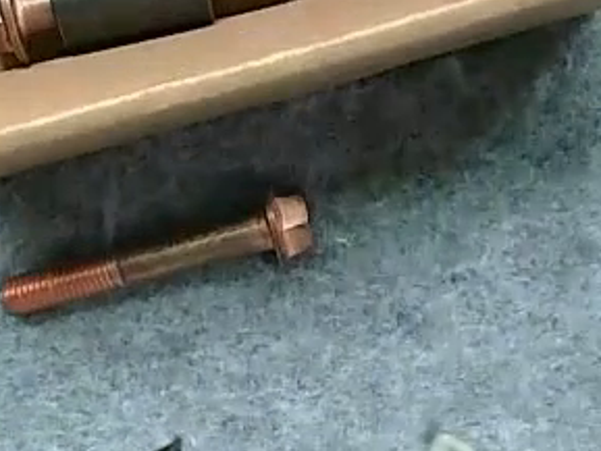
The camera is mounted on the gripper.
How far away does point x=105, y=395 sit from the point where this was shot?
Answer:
About 21.8 cm
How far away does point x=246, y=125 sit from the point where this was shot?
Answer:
About 22.0 cm
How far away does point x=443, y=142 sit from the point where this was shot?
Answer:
About 22.2 cm
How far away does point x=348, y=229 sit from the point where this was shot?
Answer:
About 22.1 cm
